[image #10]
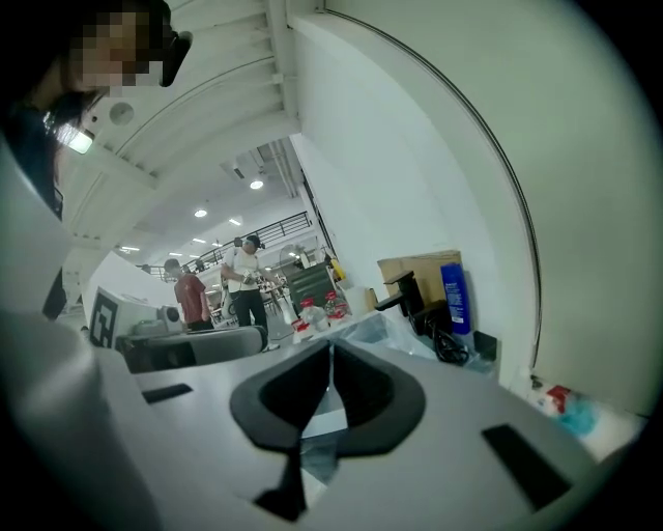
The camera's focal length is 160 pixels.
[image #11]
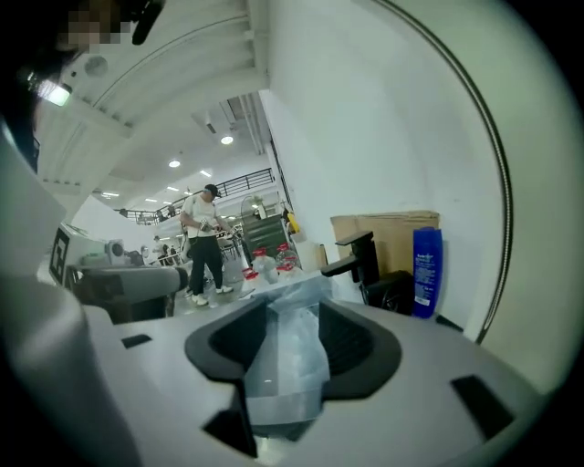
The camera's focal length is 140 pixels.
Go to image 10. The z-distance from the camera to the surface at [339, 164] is 91.2 cm.
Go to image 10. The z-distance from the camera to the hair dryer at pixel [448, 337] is 27.8 cm.
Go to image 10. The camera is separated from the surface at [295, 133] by 142.2 cm.
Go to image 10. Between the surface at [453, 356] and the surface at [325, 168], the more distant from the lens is the surface at [325, 168].
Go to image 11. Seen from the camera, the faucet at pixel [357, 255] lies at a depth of 33.8 cm.
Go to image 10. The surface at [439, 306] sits 36.6 cm from the camera.
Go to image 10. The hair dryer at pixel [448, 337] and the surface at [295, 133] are 208.0 cm apart.
